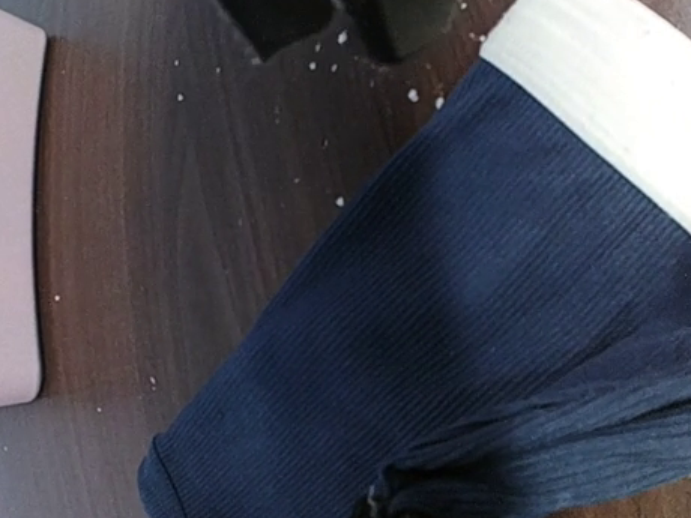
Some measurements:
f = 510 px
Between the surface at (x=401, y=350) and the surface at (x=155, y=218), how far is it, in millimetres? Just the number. 140
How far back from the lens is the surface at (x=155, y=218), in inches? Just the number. 8.7
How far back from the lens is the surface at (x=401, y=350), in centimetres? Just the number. 13.8
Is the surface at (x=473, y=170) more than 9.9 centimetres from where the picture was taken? Yes.
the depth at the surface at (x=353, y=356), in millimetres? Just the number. 145
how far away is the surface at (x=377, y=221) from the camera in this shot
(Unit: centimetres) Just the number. 14.5
